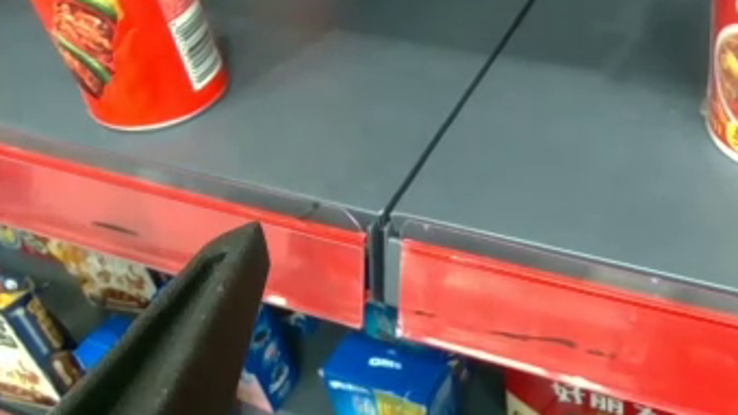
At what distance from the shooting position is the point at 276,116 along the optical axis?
0.36 metres

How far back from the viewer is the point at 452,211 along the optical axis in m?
0.28

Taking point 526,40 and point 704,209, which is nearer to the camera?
point 704,209

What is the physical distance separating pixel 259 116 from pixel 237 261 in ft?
0.83

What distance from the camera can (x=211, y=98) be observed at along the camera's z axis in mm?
370

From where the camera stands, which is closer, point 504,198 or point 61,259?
point 504,198

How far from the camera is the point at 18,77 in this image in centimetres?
42.1

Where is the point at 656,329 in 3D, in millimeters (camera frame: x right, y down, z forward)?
(102, 43, 238)

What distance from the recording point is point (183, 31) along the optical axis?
345 mm

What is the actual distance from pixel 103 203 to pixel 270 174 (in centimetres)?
8.7

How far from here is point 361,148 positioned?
0.33 metres

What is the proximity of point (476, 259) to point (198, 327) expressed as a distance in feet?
0.59

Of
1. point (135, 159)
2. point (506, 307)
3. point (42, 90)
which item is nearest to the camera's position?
point (506, 307)

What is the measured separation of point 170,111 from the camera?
360 mm

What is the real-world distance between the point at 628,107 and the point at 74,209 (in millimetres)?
265

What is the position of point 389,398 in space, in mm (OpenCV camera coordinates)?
(18, 162, 596)

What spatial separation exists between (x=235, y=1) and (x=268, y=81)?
0.326 ft

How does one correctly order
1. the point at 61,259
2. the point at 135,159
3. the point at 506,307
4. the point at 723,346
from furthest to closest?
the point at 61,259 > the point at 135,159 > the point at 506,307 > the point at 723,346

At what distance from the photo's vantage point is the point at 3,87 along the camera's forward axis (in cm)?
41.5

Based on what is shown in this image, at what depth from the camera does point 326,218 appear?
0.998ft

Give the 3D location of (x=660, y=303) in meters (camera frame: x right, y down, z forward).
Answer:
(0.103, 0.034, 0.237)

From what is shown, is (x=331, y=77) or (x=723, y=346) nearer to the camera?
(x=723, y=346)

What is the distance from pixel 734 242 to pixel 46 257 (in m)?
0.86
